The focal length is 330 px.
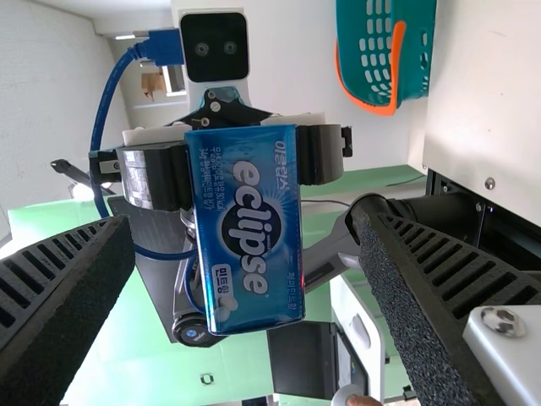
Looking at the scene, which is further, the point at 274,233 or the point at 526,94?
the point at 526,94

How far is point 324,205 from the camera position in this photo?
3.649 feet

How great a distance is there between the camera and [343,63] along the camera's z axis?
27.21 inches

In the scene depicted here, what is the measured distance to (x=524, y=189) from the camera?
34.8 cm

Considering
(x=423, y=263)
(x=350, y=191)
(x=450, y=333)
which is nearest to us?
(x=450, y=333)

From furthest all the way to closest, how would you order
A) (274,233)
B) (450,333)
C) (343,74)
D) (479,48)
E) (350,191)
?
(350,191) > (343,74) > (479,48) > (274,233) > (450,333)

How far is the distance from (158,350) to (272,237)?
1609 mm

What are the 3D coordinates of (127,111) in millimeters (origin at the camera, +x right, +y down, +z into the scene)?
(-1913, -1214, 4386)

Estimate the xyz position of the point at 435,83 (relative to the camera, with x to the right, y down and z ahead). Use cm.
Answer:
(23.6, -17.1, 47.3)

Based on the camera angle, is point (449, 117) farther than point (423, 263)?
Yes

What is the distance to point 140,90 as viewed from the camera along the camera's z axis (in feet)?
13.797

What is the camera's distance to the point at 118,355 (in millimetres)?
1486

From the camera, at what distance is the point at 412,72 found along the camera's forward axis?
0.487 metres

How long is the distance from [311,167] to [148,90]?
4612mm

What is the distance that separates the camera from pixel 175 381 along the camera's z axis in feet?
5.186

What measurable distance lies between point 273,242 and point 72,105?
410.3 centimetres

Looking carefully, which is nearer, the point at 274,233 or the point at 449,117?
the point at 274,233

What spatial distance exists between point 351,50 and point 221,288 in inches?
26.96

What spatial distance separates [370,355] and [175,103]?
4197 millimetres

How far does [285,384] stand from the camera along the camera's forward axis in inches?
54.10

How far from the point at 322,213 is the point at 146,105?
3.940 m

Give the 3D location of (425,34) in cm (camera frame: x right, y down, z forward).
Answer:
(21.9, -23.9, 46.6)

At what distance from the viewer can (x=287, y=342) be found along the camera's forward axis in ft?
4.303
